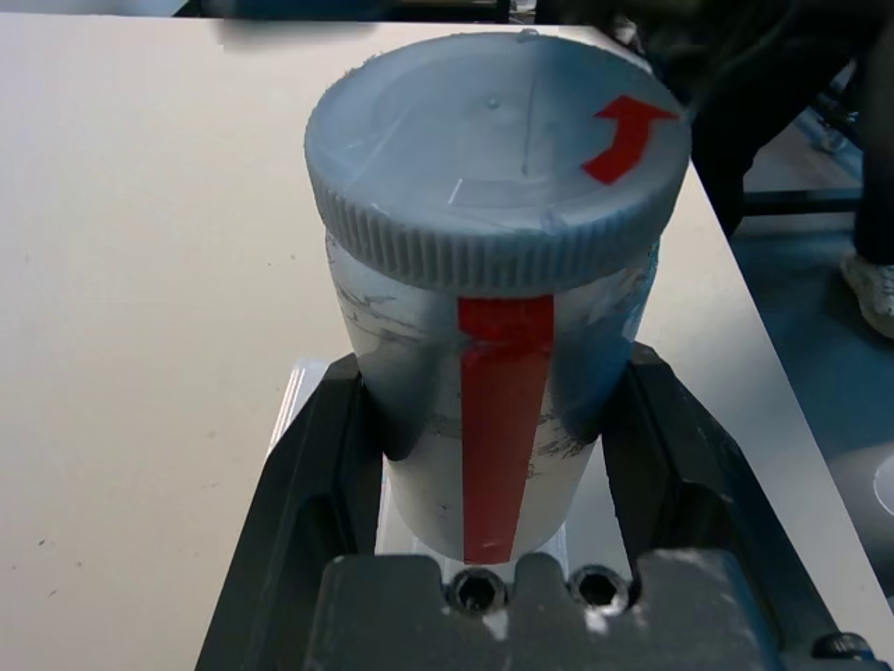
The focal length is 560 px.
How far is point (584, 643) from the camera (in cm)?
6.1
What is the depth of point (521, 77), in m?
0.084
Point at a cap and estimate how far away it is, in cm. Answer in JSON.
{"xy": [485, 164], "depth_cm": 7.1}
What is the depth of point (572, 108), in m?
0.079
